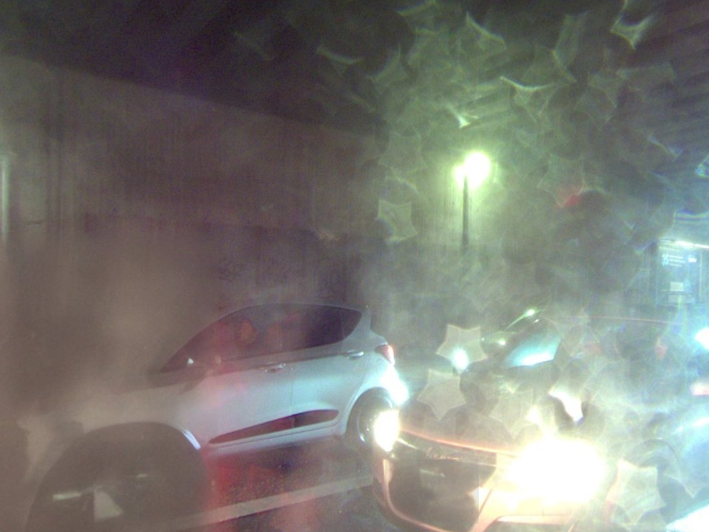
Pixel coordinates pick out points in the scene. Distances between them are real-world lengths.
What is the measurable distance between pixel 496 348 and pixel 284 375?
1.88 m

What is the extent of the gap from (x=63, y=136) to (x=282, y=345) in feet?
22.1

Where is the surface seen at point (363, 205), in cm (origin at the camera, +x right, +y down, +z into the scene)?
(22, -127, 1451)

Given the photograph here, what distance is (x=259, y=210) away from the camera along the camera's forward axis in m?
12.8

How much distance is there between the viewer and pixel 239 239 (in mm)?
12547

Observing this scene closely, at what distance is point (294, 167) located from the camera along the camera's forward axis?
13.4 metres

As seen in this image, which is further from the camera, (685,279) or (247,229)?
(685,279)

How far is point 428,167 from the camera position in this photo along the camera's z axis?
15789mm

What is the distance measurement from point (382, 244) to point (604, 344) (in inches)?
382

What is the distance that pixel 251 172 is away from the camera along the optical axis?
41.8 ft

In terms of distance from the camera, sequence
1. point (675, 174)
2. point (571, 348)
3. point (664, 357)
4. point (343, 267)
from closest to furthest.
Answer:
point (664, 357), point (571, 348), point (343, 267), point (675, 174)

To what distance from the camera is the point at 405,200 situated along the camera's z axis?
15283 millimetres

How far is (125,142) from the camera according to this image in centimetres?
1124

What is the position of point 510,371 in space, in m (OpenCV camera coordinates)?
(1.08, 0.71, 4.49)

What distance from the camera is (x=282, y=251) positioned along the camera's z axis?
43.1 feet

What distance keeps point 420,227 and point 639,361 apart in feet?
34.2

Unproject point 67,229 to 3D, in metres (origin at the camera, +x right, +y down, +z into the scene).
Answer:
(-4.52, -0.54, 10.67)

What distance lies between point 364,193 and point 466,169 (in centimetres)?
351

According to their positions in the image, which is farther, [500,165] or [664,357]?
[500,165]

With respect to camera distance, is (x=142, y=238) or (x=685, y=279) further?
(x=685, y=279)

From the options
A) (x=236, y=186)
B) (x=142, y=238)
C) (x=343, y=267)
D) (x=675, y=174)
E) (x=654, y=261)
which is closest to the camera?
(x=142, y=238)

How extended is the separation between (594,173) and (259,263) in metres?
13.4

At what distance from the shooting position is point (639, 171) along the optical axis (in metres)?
20.9
